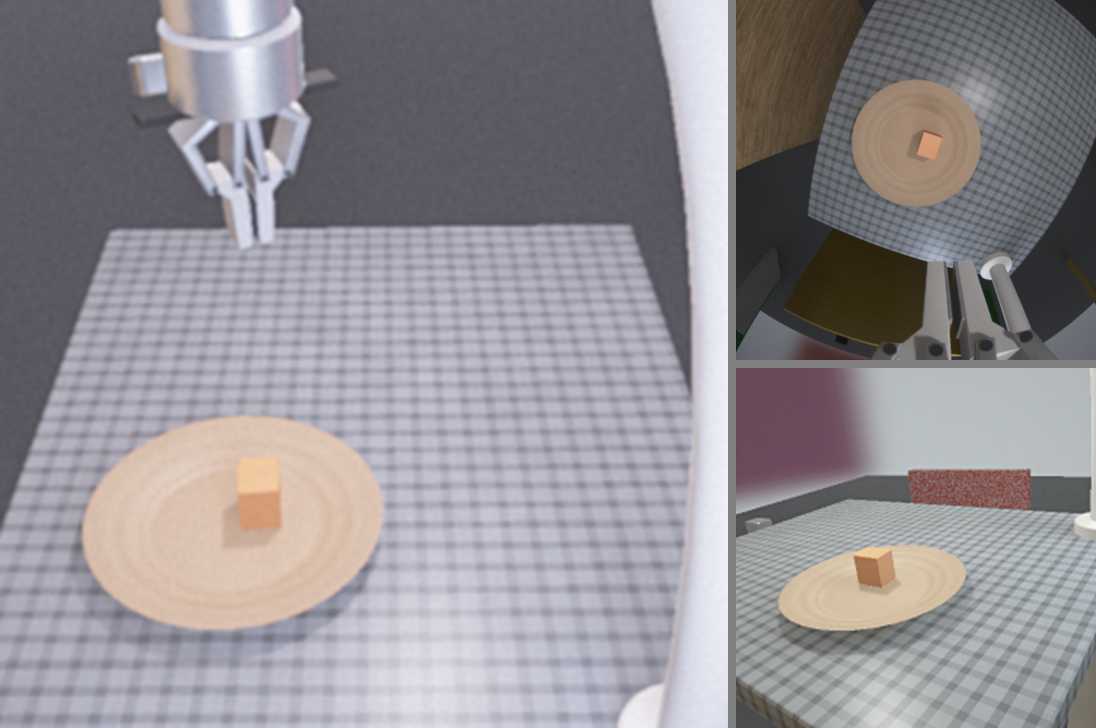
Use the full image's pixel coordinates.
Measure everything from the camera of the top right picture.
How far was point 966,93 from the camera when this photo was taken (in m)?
0.302

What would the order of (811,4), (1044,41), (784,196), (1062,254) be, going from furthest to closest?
(1062,254)
(784,196)
(811,4)
(1044,41)

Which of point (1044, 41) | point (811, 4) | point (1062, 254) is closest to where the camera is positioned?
point (1044, 41)

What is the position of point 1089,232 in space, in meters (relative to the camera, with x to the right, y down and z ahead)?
(1.841, 0.561, 1.337)

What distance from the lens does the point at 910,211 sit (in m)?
0.387

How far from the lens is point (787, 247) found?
150.7 centimetres

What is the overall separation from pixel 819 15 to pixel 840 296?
960 mm

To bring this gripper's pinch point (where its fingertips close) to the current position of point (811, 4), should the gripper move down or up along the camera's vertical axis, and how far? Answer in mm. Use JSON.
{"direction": "up", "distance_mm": 625}

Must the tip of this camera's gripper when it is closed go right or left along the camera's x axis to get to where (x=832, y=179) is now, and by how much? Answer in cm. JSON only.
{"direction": "left", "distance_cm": 19.1}

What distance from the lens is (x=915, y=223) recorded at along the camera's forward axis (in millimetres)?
397

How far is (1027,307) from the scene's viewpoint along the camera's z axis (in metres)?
1.776

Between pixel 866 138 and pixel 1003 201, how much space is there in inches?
12.05

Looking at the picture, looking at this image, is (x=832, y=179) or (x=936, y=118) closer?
(x=936, y=118)

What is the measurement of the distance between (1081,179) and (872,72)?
1.711 m

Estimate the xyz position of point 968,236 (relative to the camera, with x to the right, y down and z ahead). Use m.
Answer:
(0.120, 0.128, 0.405)

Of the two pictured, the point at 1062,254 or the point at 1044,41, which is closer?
the point at 1044,41

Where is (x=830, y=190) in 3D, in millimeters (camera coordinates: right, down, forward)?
(-187, 23, 379)

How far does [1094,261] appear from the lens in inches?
59.48

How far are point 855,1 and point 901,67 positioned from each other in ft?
2.307

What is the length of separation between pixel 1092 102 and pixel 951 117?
366 mm

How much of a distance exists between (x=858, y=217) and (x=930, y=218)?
6.25 inches

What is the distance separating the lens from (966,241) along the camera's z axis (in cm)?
41.1

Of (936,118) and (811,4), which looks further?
(811,4)

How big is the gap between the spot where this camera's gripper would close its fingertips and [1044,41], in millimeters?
445

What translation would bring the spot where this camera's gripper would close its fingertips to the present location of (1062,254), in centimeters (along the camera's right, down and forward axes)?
(149.4, 73.3, 134.3)

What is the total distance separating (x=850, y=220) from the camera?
403mm

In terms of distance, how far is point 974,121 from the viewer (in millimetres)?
301
